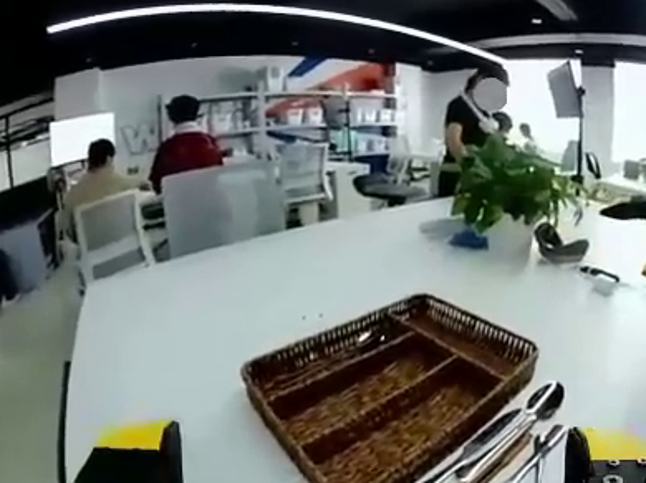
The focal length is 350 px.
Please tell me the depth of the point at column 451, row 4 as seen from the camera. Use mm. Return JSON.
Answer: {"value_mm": 3586}
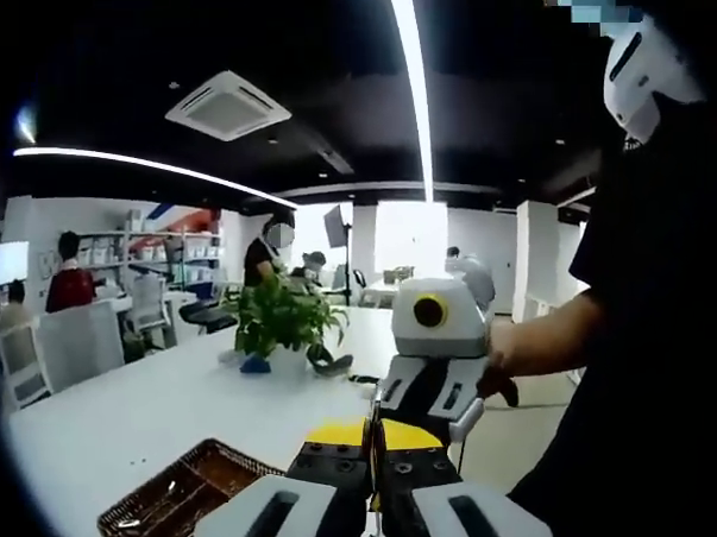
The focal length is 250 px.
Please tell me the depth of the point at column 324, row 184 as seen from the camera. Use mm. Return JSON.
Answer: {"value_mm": 4916}
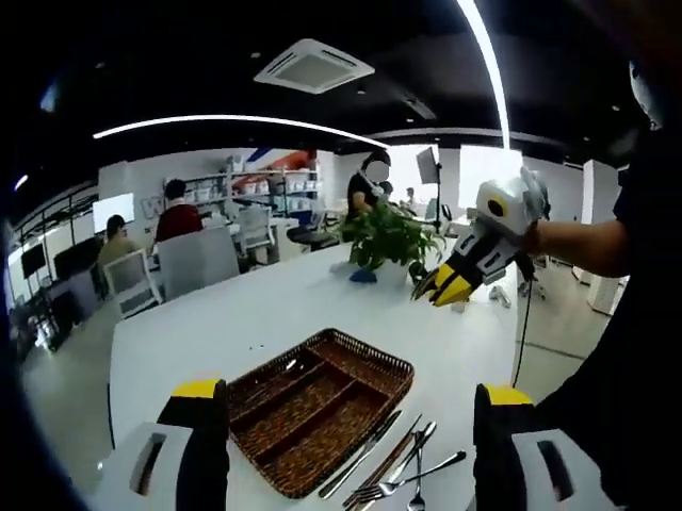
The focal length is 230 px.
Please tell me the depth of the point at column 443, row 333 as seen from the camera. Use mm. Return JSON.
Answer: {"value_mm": 604}
